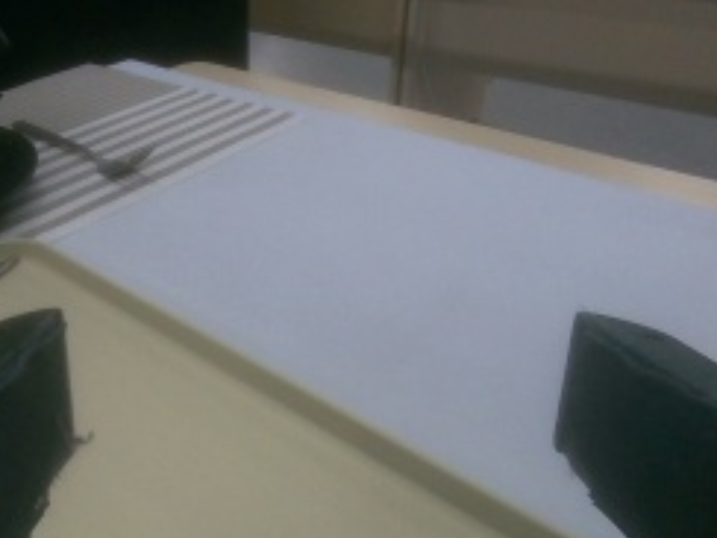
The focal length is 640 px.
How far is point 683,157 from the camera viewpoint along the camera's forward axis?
4.925ft

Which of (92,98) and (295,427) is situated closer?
(295,427)

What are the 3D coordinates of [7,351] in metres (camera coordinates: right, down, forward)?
(-0.044, 0.010, 0.073)

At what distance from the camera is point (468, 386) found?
0.29m

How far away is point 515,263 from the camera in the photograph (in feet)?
1.25

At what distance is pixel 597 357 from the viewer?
92mm

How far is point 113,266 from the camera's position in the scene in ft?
1.13

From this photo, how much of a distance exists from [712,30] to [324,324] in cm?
135.2

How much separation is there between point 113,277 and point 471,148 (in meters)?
0.29

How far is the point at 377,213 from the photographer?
417 mm

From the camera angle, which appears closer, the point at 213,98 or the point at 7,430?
the point at 7,430

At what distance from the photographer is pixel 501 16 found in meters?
1.49

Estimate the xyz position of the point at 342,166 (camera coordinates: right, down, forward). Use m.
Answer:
(-0.013, -0.074, 0.470)

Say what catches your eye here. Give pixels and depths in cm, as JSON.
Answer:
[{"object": "tray", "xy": [221, 507], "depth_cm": 22.4}]

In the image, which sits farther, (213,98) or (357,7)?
(357,7)

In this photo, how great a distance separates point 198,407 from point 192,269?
0.11 m

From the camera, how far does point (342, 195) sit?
1.423 feet

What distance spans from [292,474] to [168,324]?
0.333 ft
